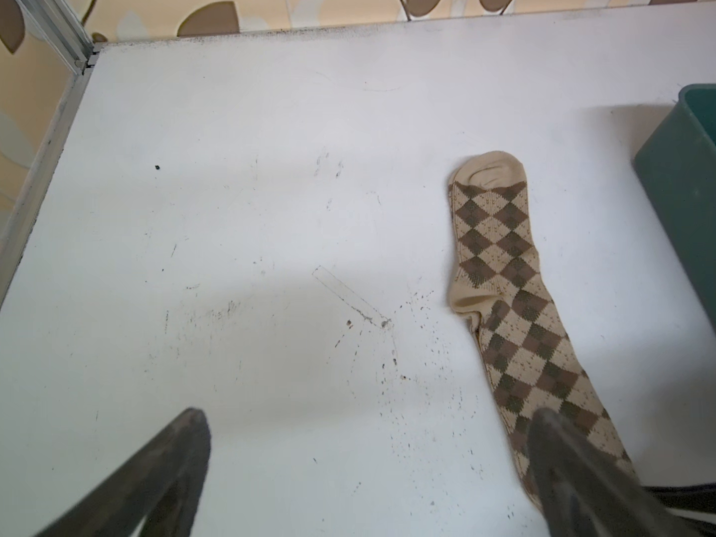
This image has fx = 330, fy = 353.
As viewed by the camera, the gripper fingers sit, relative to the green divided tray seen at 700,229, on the left.
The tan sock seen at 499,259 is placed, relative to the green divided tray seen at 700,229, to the left in this shot.
